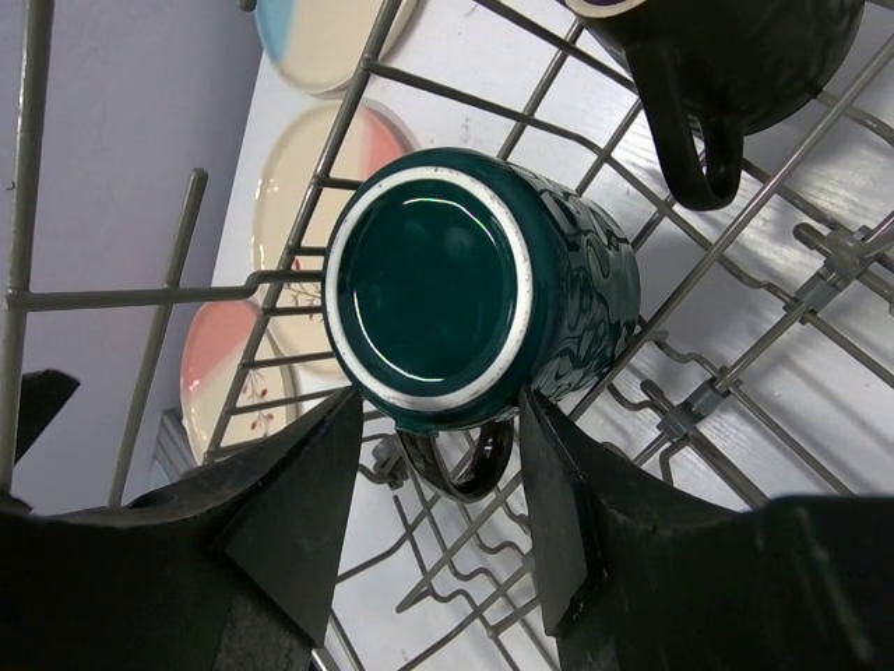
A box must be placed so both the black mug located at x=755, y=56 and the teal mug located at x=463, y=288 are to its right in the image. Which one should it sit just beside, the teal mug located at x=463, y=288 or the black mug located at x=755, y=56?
The teal mug.

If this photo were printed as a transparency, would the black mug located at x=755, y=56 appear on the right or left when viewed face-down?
Left.

